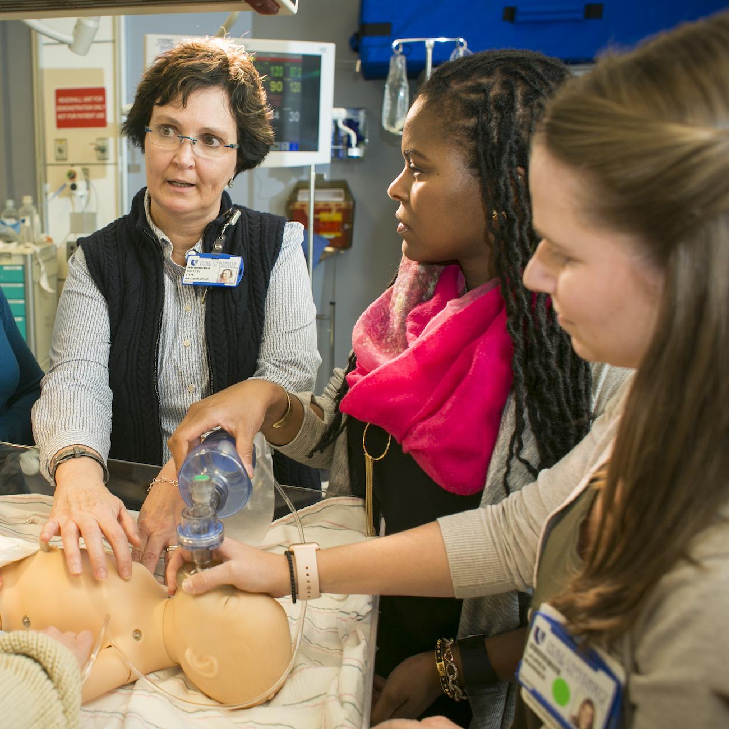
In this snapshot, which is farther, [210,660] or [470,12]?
[470,12]

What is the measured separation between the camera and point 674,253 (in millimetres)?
568

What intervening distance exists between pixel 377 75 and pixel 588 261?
137 inches

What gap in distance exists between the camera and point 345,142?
12.9 feet

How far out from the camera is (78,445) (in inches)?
52.7

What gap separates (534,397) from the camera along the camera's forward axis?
3.69ft

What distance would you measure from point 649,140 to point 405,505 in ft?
2.83

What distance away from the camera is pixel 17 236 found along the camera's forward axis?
3766mm

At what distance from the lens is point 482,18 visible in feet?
11.2

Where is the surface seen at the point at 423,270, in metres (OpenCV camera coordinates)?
(0.12, -0.19, 1.39)

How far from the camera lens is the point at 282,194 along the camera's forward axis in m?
4.17

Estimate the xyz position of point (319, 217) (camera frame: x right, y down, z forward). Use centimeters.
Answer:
(-26, -87, 406)

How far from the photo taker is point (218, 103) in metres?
1.68

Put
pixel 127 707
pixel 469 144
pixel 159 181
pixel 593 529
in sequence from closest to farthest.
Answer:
pixel 593 529 < pixel 127 707 < pixel 469 144 < pixel 159 181

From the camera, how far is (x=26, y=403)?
175 centimetres

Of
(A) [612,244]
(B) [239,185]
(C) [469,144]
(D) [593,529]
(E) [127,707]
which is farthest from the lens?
(B) [239,185]

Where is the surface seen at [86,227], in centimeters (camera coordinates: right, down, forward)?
(-167, -82, 411)

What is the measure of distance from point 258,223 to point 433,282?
2.04 ft

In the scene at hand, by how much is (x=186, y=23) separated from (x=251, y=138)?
110 inches

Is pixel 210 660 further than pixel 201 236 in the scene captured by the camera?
No

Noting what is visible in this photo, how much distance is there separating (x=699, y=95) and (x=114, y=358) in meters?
1.40

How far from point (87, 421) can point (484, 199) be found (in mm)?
930

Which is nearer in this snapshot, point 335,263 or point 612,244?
point 612,244
